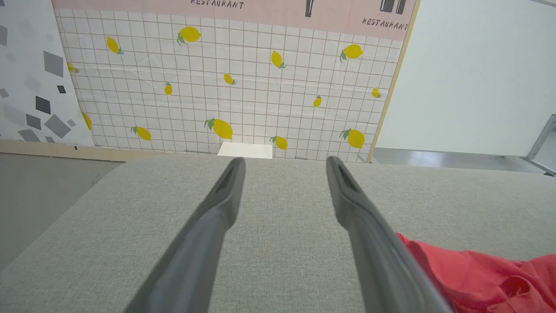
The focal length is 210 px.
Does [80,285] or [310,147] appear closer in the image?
[80,285]

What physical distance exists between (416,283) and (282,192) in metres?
0.282

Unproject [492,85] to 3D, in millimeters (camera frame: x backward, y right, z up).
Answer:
(-1045, 1112, 325)

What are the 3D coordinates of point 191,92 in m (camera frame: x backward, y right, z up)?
(-0.848, -0.339, 0.226)

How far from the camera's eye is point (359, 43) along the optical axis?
78.3 centimetres

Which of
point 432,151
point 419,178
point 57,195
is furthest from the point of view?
point 432,151

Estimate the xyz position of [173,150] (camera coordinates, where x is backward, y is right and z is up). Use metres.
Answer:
(-0.976, -0.476, -0.008)

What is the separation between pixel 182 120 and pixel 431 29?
116.7 cm

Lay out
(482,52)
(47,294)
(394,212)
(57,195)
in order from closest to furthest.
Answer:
(47,294), (394,212), (57,195), (482,52)

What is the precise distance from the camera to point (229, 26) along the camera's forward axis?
74.3 cm

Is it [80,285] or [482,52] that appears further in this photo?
[482,52]

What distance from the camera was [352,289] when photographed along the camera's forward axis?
0.690ft

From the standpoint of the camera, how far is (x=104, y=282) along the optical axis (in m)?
0.203

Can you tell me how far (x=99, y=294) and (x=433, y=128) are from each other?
1.428 m

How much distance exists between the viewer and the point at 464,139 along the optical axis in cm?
118.7

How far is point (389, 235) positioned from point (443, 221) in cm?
31.5

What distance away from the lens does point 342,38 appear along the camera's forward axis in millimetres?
773

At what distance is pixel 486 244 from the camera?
10.58 inches

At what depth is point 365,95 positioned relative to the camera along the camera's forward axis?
873 mm

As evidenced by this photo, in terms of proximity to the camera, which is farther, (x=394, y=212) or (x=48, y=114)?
(x=48, y=114)

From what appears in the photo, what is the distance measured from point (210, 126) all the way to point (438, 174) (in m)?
0.804

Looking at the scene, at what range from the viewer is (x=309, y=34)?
30.06 inches

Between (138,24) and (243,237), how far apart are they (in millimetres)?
841
